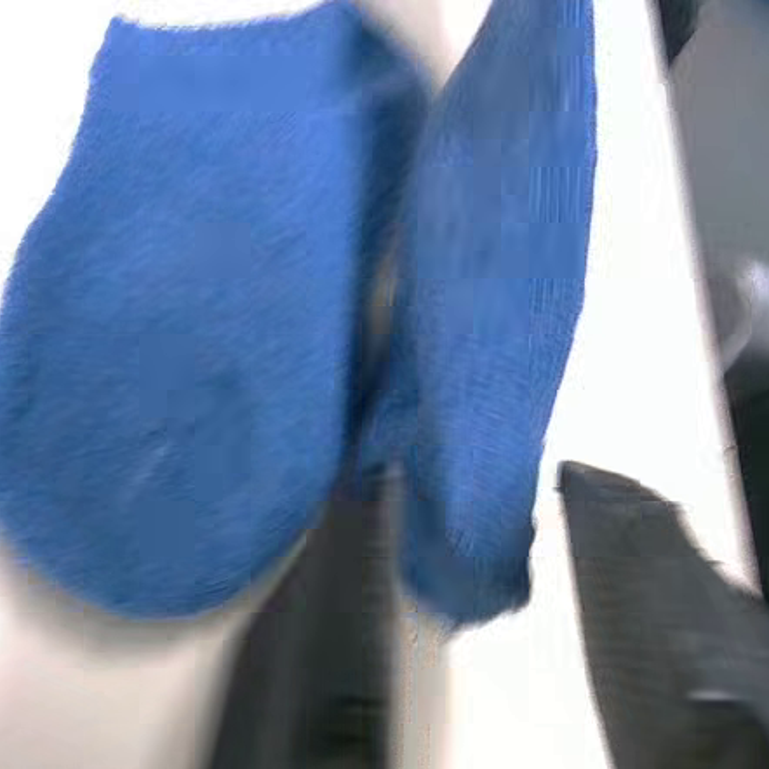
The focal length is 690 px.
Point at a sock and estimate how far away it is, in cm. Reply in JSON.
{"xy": [152, 451], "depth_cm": 11.8}
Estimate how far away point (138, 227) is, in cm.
13.9
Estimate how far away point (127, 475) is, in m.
0.12
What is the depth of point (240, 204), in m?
0.15
